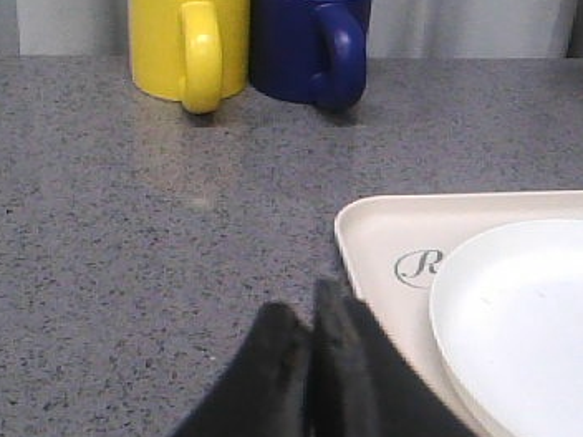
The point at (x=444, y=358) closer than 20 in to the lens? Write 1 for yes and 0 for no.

1

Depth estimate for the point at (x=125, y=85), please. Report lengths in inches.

The distance between the lens and the point at (x=125, y=85) is 23.8 in.

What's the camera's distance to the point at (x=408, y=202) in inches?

From the lens, the point at (x=408, y=202) is about 18.4 in away.

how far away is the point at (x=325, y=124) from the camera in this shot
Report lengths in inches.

The range from the camera to the point at (x=325, y=124) is 22.4 in.

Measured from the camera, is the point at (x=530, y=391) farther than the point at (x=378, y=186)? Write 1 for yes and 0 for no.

0

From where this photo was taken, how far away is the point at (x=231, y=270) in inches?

The range from the camera to the point at (x=231, y=270) is 16.5 in.

